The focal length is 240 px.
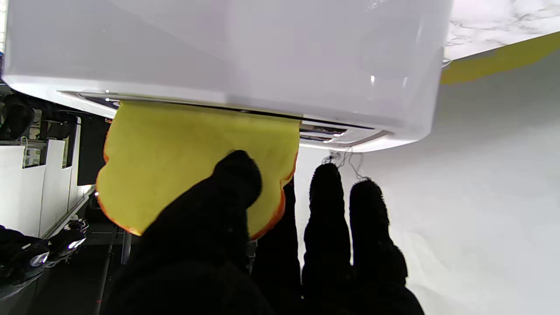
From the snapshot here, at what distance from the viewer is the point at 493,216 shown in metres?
0.410

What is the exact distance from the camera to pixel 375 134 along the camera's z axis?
0.123 m

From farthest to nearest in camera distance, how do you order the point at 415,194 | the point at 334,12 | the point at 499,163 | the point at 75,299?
the point at 75,299, the point at 415,194, the point at 499,163, the point at 334,12

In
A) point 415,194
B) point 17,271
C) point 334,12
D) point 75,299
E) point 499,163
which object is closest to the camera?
point 334,12

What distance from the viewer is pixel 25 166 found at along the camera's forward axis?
3.673m

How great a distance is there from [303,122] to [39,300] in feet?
18.734

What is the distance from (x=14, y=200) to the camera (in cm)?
349.9

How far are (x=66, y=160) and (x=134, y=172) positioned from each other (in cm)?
614.1

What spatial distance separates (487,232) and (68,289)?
5.713 metres

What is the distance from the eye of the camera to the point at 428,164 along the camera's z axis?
52.4cm

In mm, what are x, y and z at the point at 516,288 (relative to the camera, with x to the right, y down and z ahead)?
(382, 191, 369)

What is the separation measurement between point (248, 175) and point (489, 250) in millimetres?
511

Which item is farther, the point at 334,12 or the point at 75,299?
the point at 75,299

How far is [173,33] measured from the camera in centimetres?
9.4

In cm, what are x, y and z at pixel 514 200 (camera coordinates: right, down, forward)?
(39.6, 5.5, 38.9)

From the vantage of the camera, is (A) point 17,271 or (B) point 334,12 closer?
(B) point 334,12

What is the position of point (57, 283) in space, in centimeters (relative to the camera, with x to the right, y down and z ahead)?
(-377.9, 201.4, 408.3)

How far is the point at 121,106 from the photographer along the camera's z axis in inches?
4.66

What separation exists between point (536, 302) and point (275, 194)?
1.623ft

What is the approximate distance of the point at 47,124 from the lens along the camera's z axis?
12.733 feet

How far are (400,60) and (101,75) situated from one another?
123 mm

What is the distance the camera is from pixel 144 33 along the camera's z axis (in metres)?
0.094

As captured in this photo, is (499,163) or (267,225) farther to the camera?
(499,163)
